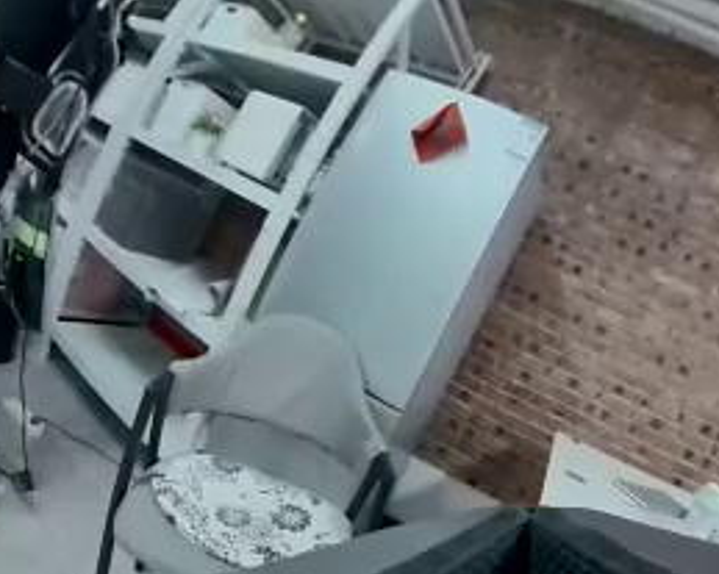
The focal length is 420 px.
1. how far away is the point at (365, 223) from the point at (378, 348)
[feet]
1.1 feet.
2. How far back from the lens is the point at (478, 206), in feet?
3.5 feet.
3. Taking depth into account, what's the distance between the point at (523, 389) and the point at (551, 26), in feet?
5.6 feet.
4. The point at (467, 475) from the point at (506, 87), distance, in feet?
5.6 feet.
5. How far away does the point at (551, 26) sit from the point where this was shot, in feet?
5.5 feet.
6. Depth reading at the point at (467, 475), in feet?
5.1 feet.
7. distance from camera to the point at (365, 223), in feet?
3.9 feet.
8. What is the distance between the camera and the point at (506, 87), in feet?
5.7 feet.
